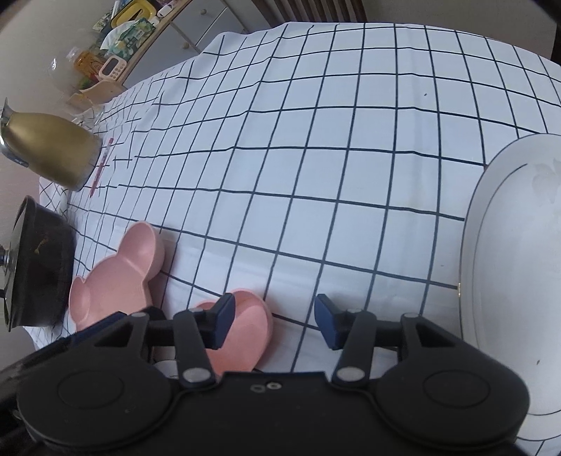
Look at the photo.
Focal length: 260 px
**How far away from the viewer does the spot at pixel (x=273, y=80) sit?
A. 13.5 centimetres
B. 26.4 centimetres**
B

**what is distance of the spot at pixel (x=404, y=328) to the camera
A. 21.0 centimetres
B. 12.9 centimetres
C. 4.9 centimetres
D. 8.0 centimetres**
D

**Distance of the spot at pixel (x=431, y=313) from the lens?
A. 14.3 centimetres
B. 24.9 centimetres
C. 43.3 centimetres**
A

